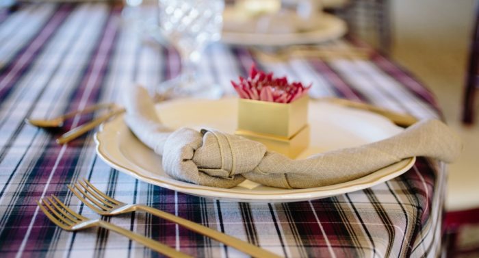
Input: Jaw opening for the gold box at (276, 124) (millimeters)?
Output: 41 millimeters
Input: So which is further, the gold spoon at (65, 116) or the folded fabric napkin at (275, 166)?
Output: The gold spoon
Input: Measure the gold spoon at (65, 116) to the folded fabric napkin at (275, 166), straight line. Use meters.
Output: 0.267 meters
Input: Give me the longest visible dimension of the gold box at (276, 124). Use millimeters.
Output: 63 millimeters
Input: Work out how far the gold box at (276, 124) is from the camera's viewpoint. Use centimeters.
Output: 64.4 centimeters
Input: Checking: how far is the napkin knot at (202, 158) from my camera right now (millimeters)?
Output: 565 millimeters
